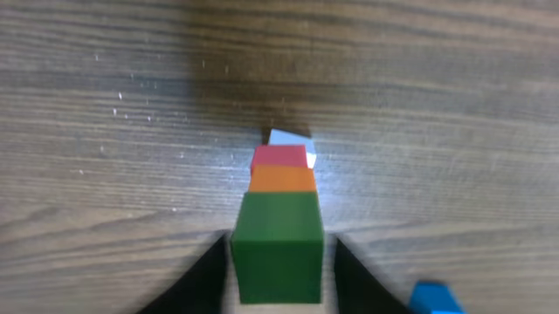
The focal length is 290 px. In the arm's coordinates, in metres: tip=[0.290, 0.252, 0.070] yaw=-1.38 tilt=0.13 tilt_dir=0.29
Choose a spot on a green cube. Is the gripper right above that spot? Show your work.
Green cube: at (278, 235)
Going straight down, the gripper lands at: (279, 247)
Offset right in the image ~ 0.000 m
Offset up in the image ~ 0.014 m
Image right, in the arm's axes = (cos(yaw), sin(yaw)) = (cos(-1.38), sin(-1.38)) = (0.190, -0.982)
Image up, in the arm's axes = (-sin(yaw), cos(yaw)) = (0.982, 0.190)
Move = offset right * image right + offset up * image up = 0.000 * (0.190, -0.982) + 0.014 * (0.982, 0.190) = (0.014, 0.003) m
Target = tip + move = (0.290, 0.252) + (0.014, 0.003) = (0.304, 0.255) m
Distance to move = sqrt(0.014**2 + 0.003**2) = 0.014 m
Lined up (within 0.02 m)? 0.014 < 0.02, so yes
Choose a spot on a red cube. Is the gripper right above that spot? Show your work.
Red cube: at (279, 159)
Going straight down, the gripper lands at: (279, 247)
Offset right in the image ~ -0.001 m
Offset up in the image ~ 0.017 m
Image right, in the arm's axes = (cos(yaw), sin(yaw)) = (cos(-1.38), sin(-1.38)) = (0.190, -0.982)
Image up, in the arm's axes = (-sin(yaw), cos(yaw)) = (0.982, 0.190)
Move = offset right * image right + offset up * image up = -0.001 * (0.190, -0.982) + 0.017 * (0.982, 0.190) = (0.017, 0.004) m
Target = tip + move = (0.290, 0.252) + (0.017, 0.004) = (0.307, 0.256) m
Distance to move = sqrt(0.017**2 + 0.004**2) = 0.017 m
Lined up (within 0.02 m)? 0.017 < 0.02, so yes
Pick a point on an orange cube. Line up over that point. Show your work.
Orange cube: at (281, 179)
Going straight down, the gripper lands at: (279, 247)
Offset right in the image ~ 0.000 m
Offset up in the image ~ 0.016 m
Image right, in the arm's axes = (cos(yaw), sin(yaw)) = (cos(-1.38), sin(-1.38)) = (0.190, -0.982)
Image up, in the arm's axes = (-sin(yaw), cos(yaw)) = (0.982, 0.190)
Move = offset right * image right + offset up * image up = 0.000 * (0.190, -0.982) + 0.016 * (0.982, 0.190) = (0.016, 0.003) m
Target = tip + move = (0.290, 0.252) + (0.016, 0.003) = (0.306, 0.255) m
Distance to move = sqrt(0.016**2 + 0.003**2) = 0.016 m
Lined up before the move (within 0.02 m)? 0.016 < 0.02, so yes
